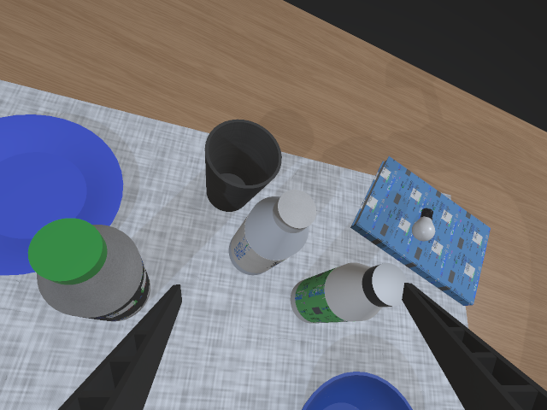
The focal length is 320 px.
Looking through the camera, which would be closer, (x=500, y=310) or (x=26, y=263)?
(x=26, y=263)

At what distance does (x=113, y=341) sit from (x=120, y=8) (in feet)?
1.344

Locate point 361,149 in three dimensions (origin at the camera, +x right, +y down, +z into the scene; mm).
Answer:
(126, -79, 456)

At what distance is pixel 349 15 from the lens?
2.000 meters

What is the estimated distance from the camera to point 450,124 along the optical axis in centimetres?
53.5

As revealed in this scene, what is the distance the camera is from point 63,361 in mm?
271

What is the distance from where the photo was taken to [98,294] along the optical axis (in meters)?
0.175

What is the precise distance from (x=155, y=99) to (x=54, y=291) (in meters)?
0.281

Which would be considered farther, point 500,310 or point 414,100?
point 414,100

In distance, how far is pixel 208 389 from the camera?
295mm

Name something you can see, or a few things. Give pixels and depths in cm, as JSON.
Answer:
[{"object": "bottle", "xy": [272, 232], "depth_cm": 24.3}, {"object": "plate", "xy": [50, 182], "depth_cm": 31.4}, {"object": "bulb", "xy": [424, 225], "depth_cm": 38.9}, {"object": "book", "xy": [435, 256], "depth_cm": 40.8}, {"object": "cup", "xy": [239, 163], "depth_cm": 35.7}]

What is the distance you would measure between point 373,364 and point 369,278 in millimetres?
180

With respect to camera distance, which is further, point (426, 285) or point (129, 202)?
point (426, 285)

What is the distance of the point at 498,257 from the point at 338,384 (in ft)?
1.047

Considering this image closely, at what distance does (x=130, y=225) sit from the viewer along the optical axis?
32.6 cm

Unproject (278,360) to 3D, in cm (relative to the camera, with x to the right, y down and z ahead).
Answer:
(0.5, 15.8, 32.2)

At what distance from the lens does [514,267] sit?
46.3 centimetres

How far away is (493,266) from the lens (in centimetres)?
45.2
